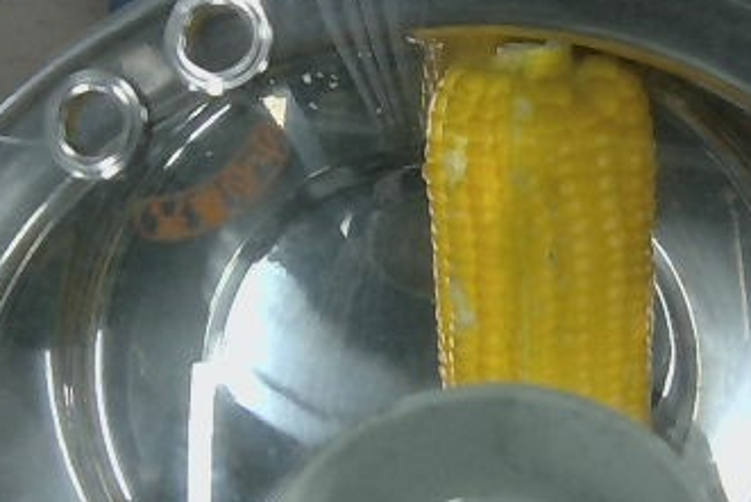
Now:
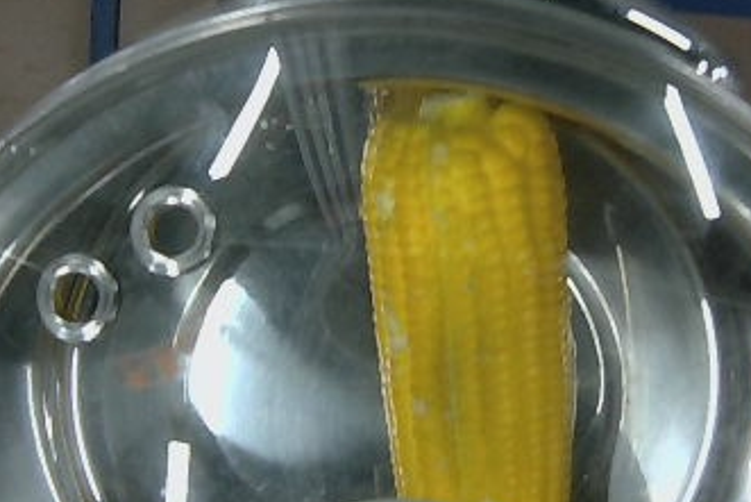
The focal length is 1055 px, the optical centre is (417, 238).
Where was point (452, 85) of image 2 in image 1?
[531, 32]
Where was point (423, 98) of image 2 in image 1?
[497, 47]
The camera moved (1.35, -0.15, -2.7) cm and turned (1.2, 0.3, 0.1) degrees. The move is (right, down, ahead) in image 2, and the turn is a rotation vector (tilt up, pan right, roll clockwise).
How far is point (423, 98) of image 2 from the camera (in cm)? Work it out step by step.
Match in image 1: (497, 47)
Lens distortion: small
Corrected for the turn = (497, 47) rotated by (-1.2, -0.3, -0.1) degrees = (491, 70)
Parallax in x = 491 - 423 = 68 px
Pixels from centre = 491 - 417 = 74 px
Depth = (focal length · move right - pixels from centre · move ahead) / parallax = (1055 · 1.35 - 74 · (-2.7)) / 68 = (1424.25 - (-199.8)) / 68 = 1624.05 / 68 = 23.9 cm
